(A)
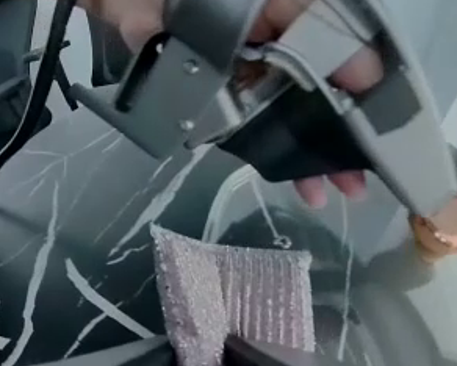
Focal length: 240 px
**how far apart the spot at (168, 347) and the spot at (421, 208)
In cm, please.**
14.1

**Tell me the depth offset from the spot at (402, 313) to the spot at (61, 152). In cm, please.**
9.6

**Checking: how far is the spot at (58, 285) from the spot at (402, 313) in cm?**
24.2

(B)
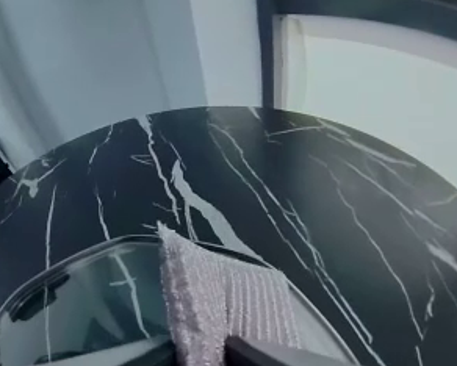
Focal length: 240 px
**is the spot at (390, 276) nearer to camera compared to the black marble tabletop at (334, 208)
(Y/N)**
Y

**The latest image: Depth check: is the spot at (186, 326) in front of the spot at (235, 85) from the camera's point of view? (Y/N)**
Y

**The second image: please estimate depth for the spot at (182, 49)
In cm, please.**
36.7

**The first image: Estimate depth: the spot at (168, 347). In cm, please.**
6.3

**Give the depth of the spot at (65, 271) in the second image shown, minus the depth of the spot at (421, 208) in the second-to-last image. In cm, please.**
6.6

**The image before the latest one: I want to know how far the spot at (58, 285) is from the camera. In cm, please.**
12.3

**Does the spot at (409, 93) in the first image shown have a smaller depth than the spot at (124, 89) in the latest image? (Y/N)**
Y

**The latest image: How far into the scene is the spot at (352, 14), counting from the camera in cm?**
44.1

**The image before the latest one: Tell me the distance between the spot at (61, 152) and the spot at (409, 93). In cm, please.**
29.8

